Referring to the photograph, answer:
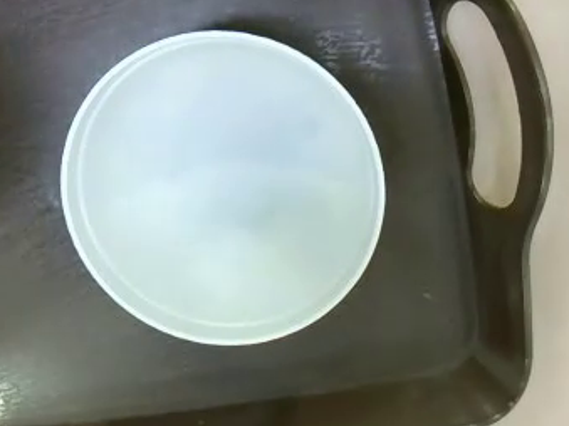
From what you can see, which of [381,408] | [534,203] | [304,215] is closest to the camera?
[534,203]

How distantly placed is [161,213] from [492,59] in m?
0.15

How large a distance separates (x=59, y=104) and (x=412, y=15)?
0.15 metres

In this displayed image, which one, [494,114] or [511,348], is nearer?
[494,114]

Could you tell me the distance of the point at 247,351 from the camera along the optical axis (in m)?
0.29

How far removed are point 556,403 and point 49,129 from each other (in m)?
0.29

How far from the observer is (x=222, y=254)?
0.26 m

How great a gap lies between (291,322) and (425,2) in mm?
139

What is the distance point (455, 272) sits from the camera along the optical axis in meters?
0.27

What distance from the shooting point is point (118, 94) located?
21.8cm

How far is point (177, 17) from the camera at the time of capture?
241 mm

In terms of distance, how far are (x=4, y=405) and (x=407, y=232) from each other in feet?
0.79

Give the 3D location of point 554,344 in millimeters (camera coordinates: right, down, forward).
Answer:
(137, 63, 283)

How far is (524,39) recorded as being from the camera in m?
0.21

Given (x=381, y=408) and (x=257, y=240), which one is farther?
(x=381, y=408)

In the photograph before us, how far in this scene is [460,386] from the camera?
0.28 m

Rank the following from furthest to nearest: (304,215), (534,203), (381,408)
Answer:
1. (381,408)
2. (304,215)
3. (534,203)

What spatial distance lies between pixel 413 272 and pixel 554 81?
0.11 m

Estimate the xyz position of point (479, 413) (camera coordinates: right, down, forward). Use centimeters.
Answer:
(9.3, 9.2, 26.7)

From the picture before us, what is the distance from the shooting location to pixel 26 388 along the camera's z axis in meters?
0.31

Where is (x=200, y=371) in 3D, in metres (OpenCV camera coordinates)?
(-0.042, 0.079, 0.296)

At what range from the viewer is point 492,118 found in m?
0.24
